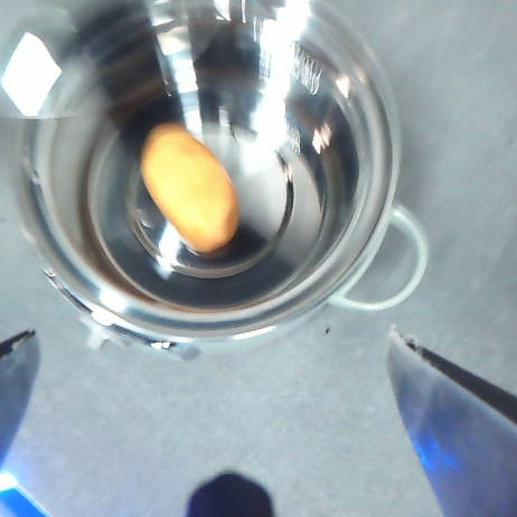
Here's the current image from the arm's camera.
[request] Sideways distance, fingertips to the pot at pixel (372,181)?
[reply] 3.7 inches to the right.
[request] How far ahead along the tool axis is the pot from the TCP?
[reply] Around 7.7 inches.
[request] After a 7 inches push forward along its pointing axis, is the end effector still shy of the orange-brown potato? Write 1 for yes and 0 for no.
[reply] 1
